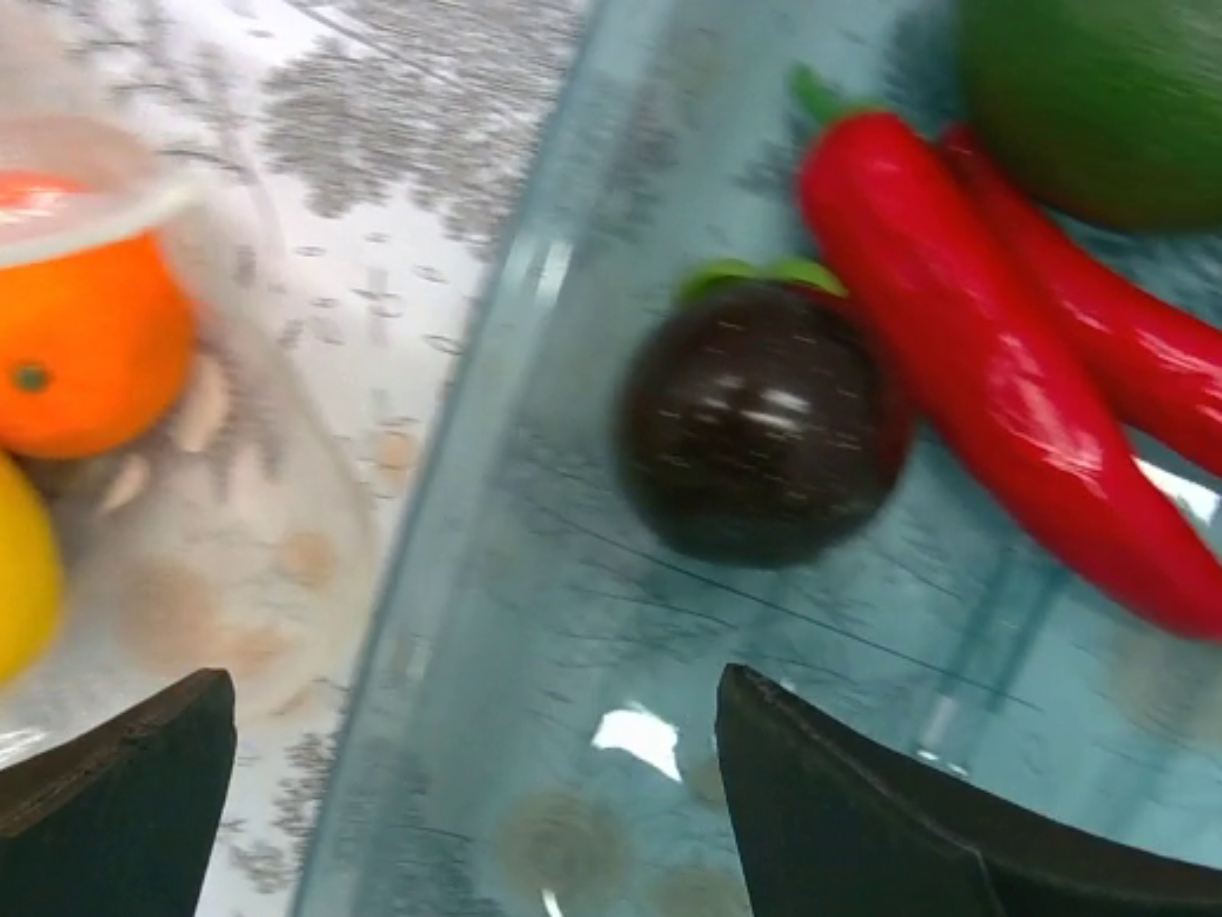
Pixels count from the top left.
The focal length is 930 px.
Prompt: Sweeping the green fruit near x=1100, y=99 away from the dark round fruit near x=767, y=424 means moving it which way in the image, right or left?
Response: right

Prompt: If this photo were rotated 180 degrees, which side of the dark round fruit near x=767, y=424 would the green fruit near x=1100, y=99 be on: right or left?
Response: left

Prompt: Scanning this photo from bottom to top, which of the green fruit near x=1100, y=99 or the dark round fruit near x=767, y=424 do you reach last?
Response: the green fruit

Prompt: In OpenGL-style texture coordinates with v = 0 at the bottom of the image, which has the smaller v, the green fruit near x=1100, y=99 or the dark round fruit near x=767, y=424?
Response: the dark round fruit

